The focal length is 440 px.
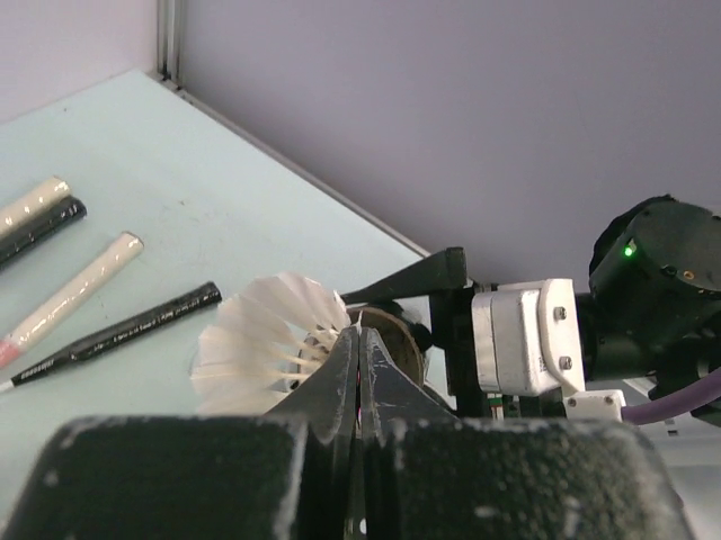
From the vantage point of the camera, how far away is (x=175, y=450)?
33 mm

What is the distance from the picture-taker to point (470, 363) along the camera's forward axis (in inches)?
9.75

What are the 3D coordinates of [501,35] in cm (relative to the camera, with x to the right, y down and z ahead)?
(16.7, -28.9, 52.9)

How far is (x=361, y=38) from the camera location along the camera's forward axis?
1.988 feet

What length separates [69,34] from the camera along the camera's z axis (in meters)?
0.574

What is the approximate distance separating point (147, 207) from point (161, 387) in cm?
24.6

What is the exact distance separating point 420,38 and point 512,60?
12.2 cm

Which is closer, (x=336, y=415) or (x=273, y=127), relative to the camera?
(x=336, y=415)

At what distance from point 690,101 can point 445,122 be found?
0.943 ft

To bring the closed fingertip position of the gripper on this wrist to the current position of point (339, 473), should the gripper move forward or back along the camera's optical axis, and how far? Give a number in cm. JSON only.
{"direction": "back", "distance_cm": 9.7}

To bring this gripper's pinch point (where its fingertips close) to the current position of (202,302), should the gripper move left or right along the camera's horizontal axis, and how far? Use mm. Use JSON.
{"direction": "left", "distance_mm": 186}

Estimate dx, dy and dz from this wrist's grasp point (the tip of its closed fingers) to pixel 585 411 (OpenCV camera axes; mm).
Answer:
(86, 35, 17)

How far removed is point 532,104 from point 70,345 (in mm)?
599

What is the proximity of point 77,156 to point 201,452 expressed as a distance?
675mm

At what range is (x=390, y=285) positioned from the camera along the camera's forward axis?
27.8cm

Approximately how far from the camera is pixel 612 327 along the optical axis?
9.10 inches

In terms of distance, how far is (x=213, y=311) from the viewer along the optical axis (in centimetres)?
52.5

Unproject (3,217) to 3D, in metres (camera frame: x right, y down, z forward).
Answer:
(-0.391, -0.061, 0.473)

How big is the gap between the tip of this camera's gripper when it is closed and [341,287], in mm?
468

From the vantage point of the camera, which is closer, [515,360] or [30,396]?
[515,360]

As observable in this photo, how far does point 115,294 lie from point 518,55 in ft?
1.819

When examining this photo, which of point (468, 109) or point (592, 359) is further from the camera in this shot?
point (468, 109)

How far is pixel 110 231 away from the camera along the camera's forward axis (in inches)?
21.02

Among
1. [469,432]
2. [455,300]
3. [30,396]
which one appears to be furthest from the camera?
[30,396]

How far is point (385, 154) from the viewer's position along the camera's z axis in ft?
2.320

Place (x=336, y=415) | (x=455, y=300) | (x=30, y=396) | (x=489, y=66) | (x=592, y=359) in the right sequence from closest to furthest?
(x=336, y=415), (x=592, y=359), (x=455, y=300), (x=30, y=396), (x=489, y=66)

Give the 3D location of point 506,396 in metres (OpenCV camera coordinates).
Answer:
(0.068, 0.059, 0.209)
